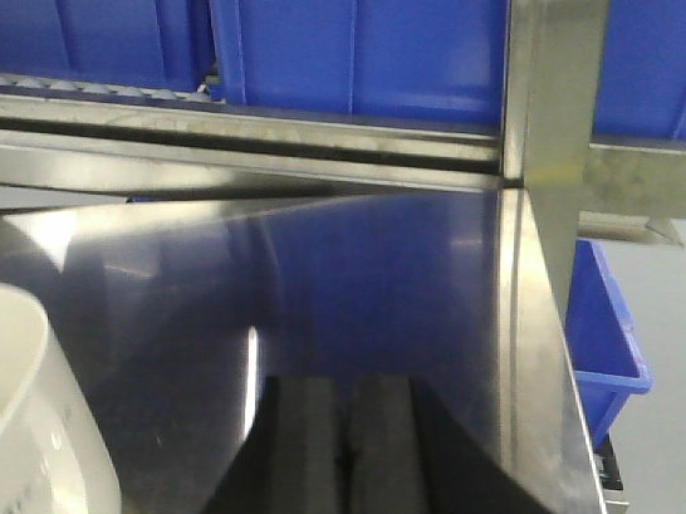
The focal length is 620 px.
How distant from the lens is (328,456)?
91mm

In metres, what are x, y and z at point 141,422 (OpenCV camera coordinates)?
(-0.117, 0.097, 0.364)

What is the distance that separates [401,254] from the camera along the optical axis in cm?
46.9

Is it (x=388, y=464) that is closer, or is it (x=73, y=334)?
(x=388, y=464)

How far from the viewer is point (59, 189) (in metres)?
0.564

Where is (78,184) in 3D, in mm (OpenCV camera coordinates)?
(-236, -65, 559)

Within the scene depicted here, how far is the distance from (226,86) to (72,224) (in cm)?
18.4

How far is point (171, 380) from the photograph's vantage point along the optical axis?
387 mm

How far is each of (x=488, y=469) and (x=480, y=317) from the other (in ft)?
1.091

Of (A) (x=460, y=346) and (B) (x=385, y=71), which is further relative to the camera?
(B) (x=385, y=71)

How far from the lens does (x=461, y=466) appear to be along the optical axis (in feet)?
0.283

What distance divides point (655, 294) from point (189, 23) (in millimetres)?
1569

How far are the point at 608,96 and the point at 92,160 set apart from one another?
1.520 ft

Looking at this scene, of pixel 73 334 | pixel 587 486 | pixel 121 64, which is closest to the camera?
pixel 587 486

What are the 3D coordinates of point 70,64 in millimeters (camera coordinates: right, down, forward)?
(-272, -193, 626)

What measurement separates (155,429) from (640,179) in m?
0.478

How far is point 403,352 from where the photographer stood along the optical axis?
15.35 inches

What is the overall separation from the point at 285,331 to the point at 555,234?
0.269 metres

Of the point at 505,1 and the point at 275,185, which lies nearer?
the point at 505,1

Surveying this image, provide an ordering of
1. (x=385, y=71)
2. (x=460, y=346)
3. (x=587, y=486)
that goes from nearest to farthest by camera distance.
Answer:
(x=587, y=486) < (x=460, y=346) < (x=385, y=71)

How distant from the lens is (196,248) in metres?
0.493

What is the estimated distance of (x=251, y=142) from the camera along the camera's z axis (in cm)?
56.7

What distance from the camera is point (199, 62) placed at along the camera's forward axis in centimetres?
62.6
